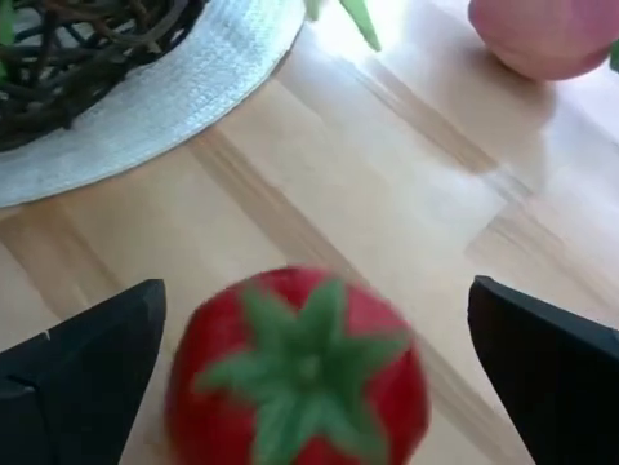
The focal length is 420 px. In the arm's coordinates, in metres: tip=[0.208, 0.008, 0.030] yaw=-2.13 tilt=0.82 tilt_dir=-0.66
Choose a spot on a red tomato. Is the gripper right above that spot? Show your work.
Red tomato: pixel (294, 368)
Where the gripper would land: (320, 312)
Gap right in the picture: about -0.007 m
Gap up in the picture: about -0.015 m
Picture right, in the arm's axes = (cos(yaw), sin(yaw)) = (cos(-2.13), sin(-2.13)) = (-0.531, -0.848)
Picture up, in the arm's axes = (-sin(yaw), cos(yaw)) = (0.848, -0.531)
Move = gap right * picture right + gap up * picture up = -0.007 * (-0.531, -0.848) + (-0.015) * (0.848, -0.531) = (-0.009, 0.014) m
Target = tip + move = (0.208, 0.008) + (-0.009, 0.014) = (0.199, 0.022) m
Distance to move = sqrt((-0.009)^2 + 0.014^2) = 0.017 m
Lined up (within 0.02 m)? 0.017 < 0.02, so yes
